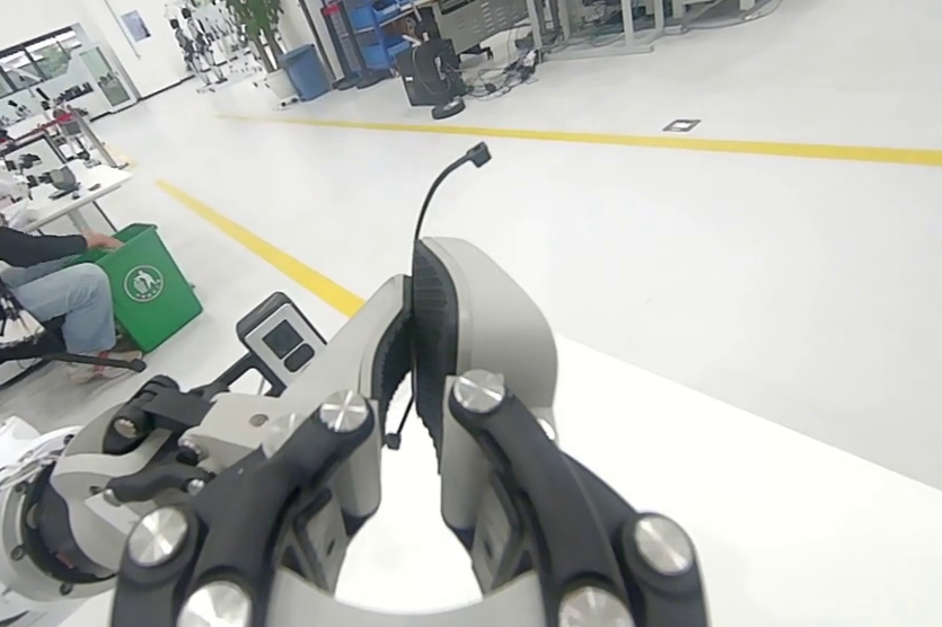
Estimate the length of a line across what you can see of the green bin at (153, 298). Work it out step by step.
True size ≈ 43.8 cm
Edges: (121, 248), (172, 334)
Apparent size = √((172 − 121)² + (334 − 248)²) = 100 px
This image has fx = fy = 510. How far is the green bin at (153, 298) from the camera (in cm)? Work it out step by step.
Depth = focal length × true size / apparent size = 510 × 43.8 / 100 = 223.4 cm
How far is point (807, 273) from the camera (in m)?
1.36
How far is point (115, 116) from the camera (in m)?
6.35
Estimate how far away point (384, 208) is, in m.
2.63
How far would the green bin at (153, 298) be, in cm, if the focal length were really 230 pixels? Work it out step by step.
Depth = focal length × true size / apparent size = 230 × 43.8 / 100 = 100.7 cm
